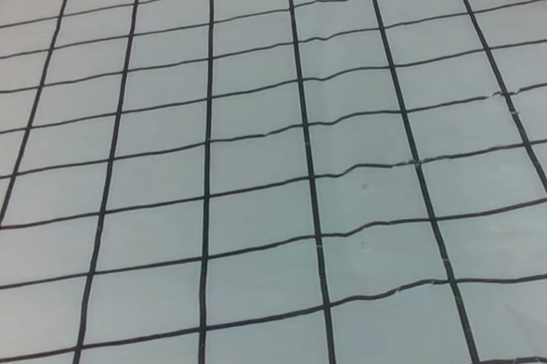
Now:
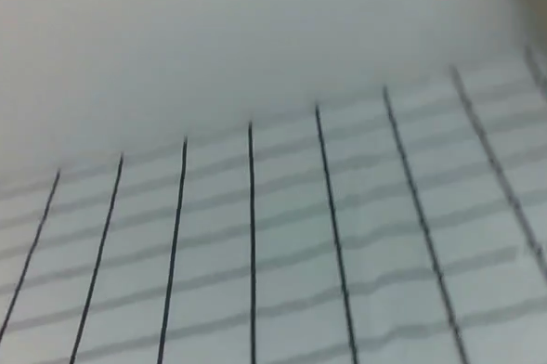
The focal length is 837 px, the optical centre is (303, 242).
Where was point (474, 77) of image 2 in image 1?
out of view
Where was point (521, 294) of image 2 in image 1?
[489, 141]
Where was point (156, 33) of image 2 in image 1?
out of view
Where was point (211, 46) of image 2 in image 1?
out of view
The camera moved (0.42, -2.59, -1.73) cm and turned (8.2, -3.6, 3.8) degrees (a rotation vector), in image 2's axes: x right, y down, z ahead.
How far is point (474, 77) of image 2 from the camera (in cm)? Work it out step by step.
Same point in image 1: out of view, so can't triangulate
Depth by eye ≈ 59.9 cm
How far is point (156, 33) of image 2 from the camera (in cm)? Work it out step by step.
Same point in image 1: out of view, so can't triangulate
Depth by eye ≈ 56.9 cm
